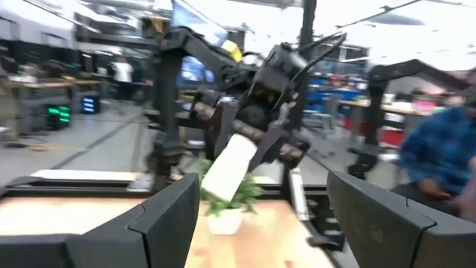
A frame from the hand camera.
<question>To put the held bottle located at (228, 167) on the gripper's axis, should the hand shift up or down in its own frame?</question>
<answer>Down.</answer>
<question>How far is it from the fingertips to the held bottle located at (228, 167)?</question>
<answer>Around 6.9 in.</answer>
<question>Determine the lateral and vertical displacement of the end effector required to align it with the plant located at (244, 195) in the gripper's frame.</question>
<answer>Left by 0.1 in, down by 9.0 in.</answer>
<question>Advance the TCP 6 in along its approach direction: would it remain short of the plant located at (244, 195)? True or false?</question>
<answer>True.</answer>
